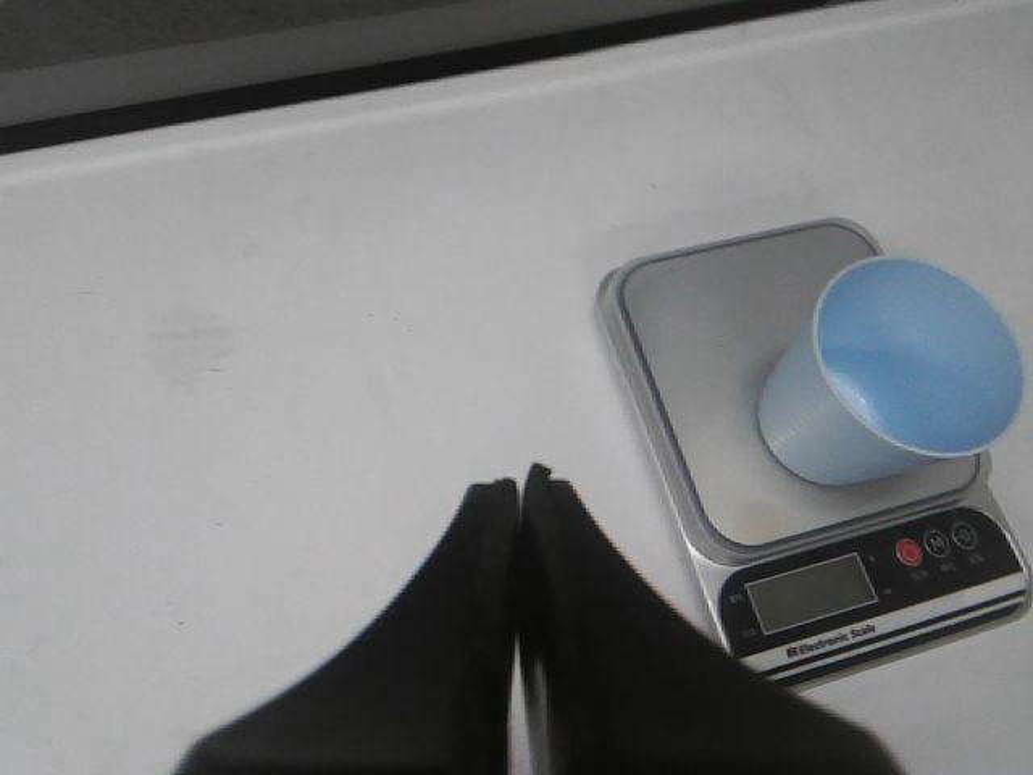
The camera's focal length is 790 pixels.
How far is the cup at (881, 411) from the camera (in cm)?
29.5
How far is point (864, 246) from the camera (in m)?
0.385
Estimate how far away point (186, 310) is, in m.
0.371
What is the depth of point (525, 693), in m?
0.115
